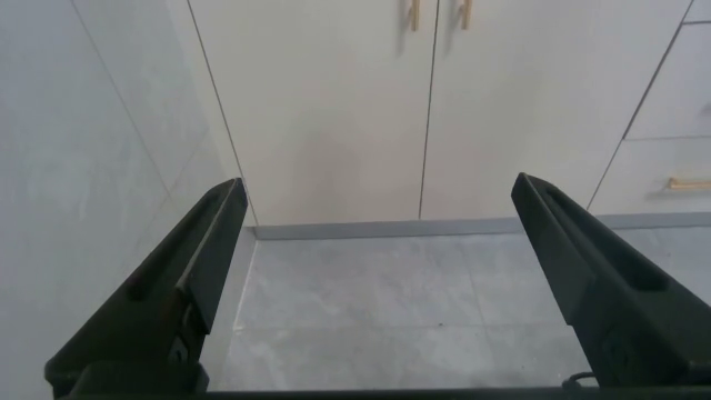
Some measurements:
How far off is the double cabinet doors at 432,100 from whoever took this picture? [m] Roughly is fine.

0.68 metres

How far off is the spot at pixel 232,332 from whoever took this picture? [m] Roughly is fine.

0.79 metres

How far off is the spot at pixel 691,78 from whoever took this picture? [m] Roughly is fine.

0.65 metres

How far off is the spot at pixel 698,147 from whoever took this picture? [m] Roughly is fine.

0.75 metres

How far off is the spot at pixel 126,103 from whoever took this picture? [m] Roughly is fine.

0.50 metres

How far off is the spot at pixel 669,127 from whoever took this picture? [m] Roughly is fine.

0.72 metres

